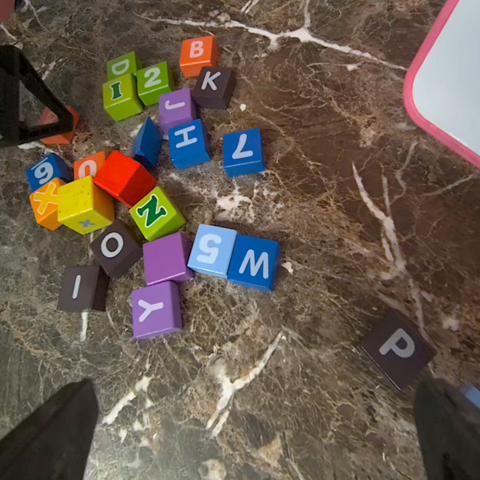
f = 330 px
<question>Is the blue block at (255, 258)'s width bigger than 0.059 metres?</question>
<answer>no</answer>
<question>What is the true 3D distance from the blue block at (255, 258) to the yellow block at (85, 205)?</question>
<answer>0.133 metres</answer>
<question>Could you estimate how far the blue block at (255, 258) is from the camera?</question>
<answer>0.219 metres</answer>
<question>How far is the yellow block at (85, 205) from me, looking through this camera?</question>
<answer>0.246 metres</answer>
